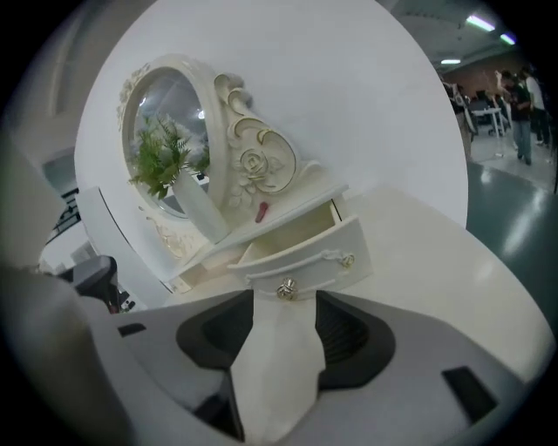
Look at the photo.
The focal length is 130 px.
Guess how far the spot at (286, 155) is from the lens. [centimeters]
Answer:
I'd estimate 24.9 cm.
Not the pixel distance, the real one: how far is the spot at (306, 161) from the spot at (376, 130) in centimeters?
Answer:
Close to 17.5 cm.
What's the distance to the spot at (368, 186) from the camera position in centimeters?
Answer:
I'd estimate 27.2 cm.
Can you measure the spot at (286, 155) to the spot at (306, 162) in centimeters?
Answer:
Roughly 4.5 cm.
Please determine how far apart the spot at (296, 187) and the spot at (207, 284) are. [centimeters]
Answer:
I get 41.0 cm.
Which is farther away in this picture, the spot at (207, 284) or the spot at (306, 162)?
Answer:
The farther one is the spot at (207, 284).
